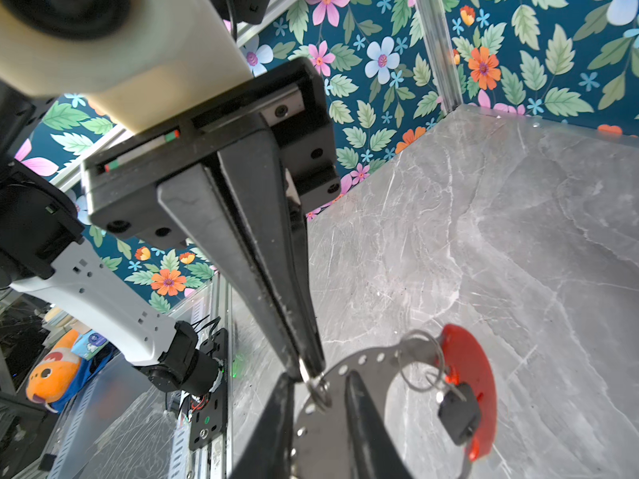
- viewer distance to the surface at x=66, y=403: 28.6 inches.
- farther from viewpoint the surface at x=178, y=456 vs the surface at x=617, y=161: The surface at x=178, y=456.
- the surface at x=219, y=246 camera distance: 3.7 inches.
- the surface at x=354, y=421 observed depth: 2.9 inches.
